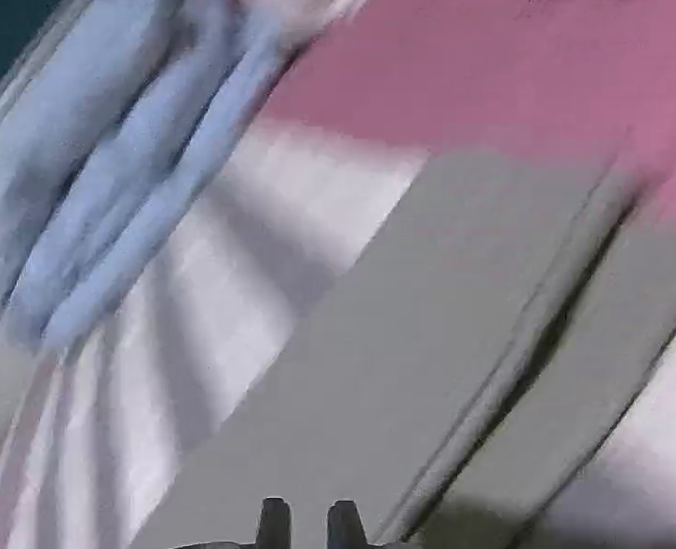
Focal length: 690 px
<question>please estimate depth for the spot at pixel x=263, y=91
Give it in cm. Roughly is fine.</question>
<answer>86 cm</answer>
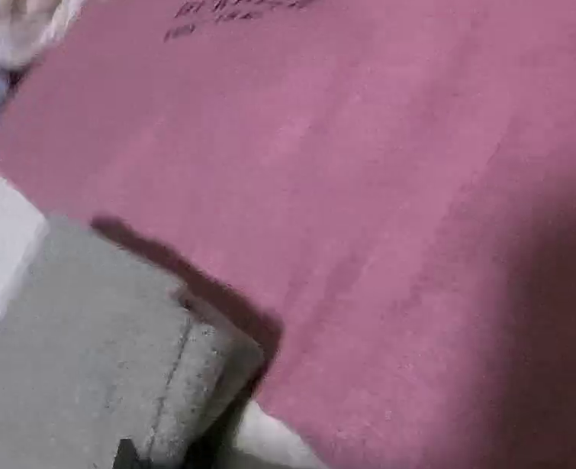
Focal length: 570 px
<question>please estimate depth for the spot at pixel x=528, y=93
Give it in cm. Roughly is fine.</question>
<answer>13 cm</answer>
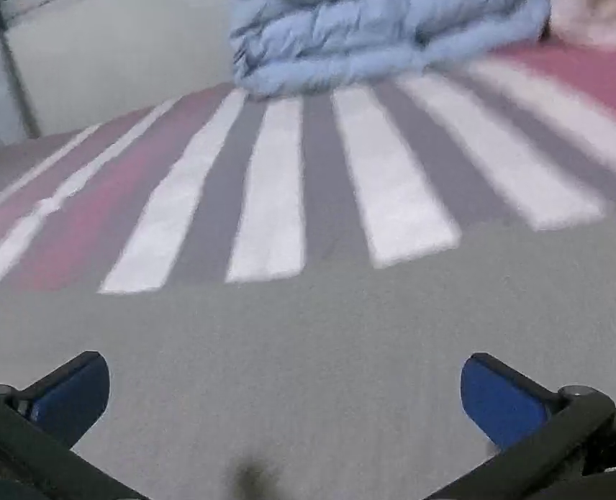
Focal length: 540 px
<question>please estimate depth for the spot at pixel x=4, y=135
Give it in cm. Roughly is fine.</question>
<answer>157 cm</answer>
